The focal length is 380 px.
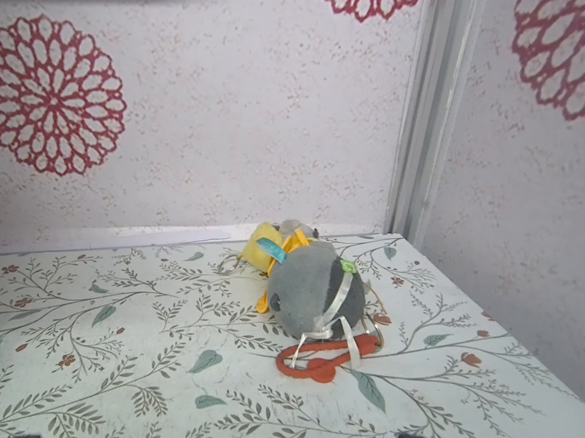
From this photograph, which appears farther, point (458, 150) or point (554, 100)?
point (458, 150)

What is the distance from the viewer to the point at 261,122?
1.652 ft

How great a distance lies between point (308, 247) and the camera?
34.1 centimetres

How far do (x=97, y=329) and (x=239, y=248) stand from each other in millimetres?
205

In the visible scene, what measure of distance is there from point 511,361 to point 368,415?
0.140 meters

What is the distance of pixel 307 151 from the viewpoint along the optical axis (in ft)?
1.750

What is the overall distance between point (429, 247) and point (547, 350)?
18.6cm

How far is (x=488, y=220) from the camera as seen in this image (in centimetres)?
45.3

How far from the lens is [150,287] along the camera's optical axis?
15.14 inches

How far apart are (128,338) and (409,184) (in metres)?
0.410

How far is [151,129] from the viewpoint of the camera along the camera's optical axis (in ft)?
1.532

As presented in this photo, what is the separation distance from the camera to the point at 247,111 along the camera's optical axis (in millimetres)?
494

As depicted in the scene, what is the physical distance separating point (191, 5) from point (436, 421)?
0.449m

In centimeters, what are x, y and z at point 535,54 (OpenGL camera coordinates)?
(21.2, 13.6, -40.2)

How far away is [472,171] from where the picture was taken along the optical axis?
0.475m

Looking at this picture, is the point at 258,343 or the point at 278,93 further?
the point at 278,93

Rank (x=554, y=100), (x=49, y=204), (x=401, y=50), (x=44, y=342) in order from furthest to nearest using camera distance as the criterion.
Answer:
(x=401, y=50)
(x=49, y=204)
(x=554, y=100)
(x=44, y=342)

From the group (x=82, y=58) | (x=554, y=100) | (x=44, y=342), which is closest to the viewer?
(x=44, y=342)

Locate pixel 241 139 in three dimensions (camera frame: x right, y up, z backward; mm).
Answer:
(-71, 98, -504)

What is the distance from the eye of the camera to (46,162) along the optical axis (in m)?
0.438

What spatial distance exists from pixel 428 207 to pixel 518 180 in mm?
138

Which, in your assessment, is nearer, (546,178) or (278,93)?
(546,178)

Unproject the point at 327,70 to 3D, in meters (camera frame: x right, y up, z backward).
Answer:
(0.038, 0.172, -0.503)
